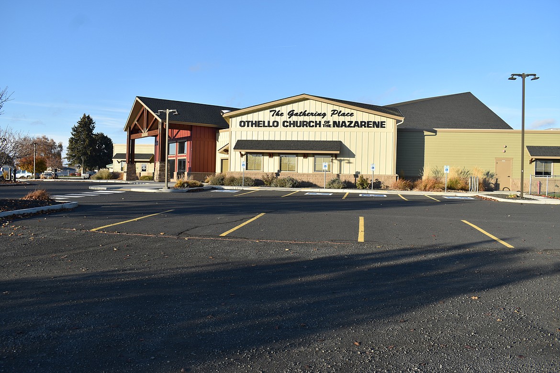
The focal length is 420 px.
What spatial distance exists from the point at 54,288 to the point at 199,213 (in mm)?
8308

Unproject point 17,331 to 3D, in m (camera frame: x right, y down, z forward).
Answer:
(-2.43, 1.34, 3.90)

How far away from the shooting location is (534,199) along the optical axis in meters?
21.7

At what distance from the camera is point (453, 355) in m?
3.49

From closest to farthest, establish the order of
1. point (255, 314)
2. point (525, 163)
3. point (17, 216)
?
point (255, 314)
point (17, 216)
point (525, 163)

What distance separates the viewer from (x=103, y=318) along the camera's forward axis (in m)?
4.26

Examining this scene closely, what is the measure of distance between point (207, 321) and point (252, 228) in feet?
20.6

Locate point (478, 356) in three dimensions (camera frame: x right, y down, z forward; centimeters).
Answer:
(163, 140, 346)

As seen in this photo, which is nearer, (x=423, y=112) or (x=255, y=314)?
(x=255, y=314)

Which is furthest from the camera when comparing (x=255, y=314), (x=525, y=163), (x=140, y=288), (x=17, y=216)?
(x=525, y=163)

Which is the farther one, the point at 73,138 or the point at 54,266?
the point at 73,138

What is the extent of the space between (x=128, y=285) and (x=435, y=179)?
28.5 metres

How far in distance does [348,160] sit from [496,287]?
27.5m

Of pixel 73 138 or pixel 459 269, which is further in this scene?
pixel 73 138

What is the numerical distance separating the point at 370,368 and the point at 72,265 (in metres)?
5.21

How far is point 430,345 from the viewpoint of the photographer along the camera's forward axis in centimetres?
367

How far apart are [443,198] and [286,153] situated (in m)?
13.8

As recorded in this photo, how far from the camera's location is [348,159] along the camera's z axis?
32.7 metres

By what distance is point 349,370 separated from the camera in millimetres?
3232

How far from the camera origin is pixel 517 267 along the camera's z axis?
21.8ft

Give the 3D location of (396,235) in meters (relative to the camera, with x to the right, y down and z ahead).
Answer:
(2.67, 1.11, 9.67)

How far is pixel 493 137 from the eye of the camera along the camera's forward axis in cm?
3234

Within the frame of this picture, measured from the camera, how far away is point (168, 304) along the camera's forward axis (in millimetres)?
4715
